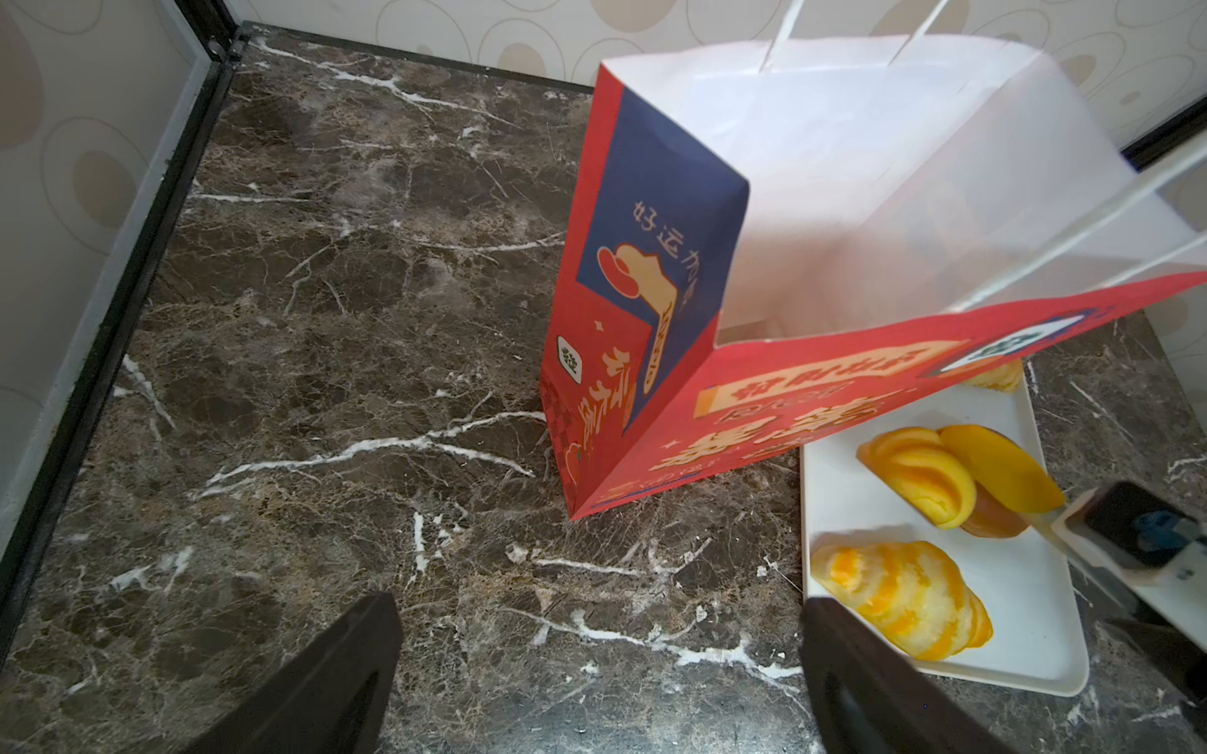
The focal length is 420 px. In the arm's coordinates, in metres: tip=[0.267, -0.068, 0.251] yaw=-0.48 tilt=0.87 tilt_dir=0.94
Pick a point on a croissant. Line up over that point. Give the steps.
Croissant: at (903, 585)
Going straight down, the gripper lands at: (540, 575)
Error right in the picture: about 0.278 m
Error up in the picture: about -0.008 m
Picture right, in the arm's axes = (cos(yaw), sin(yaw)) = (cos(-0.48), sin(-0.48)) = (0.887, -0.462)
Picture up, in the arm's axes = (-sin(yaw), cos(yaw)) = (0.462, 0.887)
Move = error right * picture right + error up * picture up = 0.278 * (0.887, -0.462) + (-0.008) * (0.462, 0.887) = (0.243, -0.136) m
New position = tip + move = (0.267, -0.068) + (0.243, -0.136) = (0.510, -0.204) m
Distance to move = sqrt(0.243^2 + (-0.136)^2) = 0.278 m
Lined up to begin with (within 0.02 m)? 0.278 >= 0.02, so no
